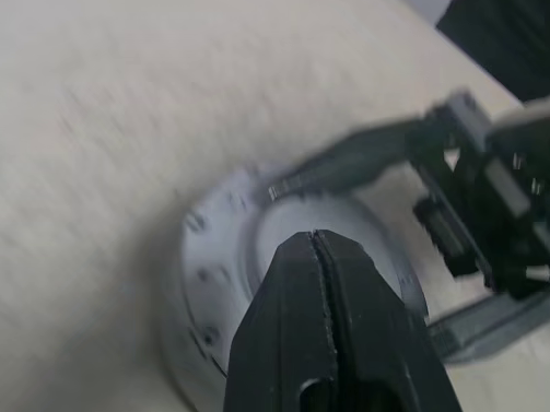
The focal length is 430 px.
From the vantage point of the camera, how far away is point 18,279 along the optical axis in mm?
123

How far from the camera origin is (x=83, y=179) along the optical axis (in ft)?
0.512

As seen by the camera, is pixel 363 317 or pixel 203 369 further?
pixel 203 369

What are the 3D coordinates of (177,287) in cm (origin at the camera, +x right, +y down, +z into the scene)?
(-2.9, 2.4, 12.6)

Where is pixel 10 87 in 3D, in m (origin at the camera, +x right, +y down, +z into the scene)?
(-0.104, -0.047, 0.165)

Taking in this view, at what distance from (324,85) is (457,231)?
0.167m

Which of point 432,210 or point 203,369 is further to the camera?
point 432,210

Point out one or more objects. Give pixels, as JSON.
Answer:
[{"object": "lid", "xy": [325, 221]}]

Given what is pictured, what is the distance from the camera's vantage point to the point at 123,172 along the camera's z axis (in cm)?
16.7

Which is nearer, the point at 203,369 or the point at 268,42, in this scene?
the point at 203,369

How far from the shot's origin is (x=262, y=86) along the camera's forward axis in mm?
259

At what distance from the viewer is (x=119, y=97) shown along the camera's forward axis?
0.192 m

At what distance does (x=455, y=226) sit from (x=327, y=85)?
16.8cm

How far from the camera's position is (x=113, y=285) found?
0.136 metres

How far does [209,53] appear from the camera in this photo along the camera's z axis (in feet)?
0.832

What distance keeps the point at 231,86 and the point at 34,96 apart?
106 mm

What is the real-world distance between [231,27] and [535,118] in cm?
20.2

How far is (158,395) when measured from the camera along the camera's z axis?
0.400 ft
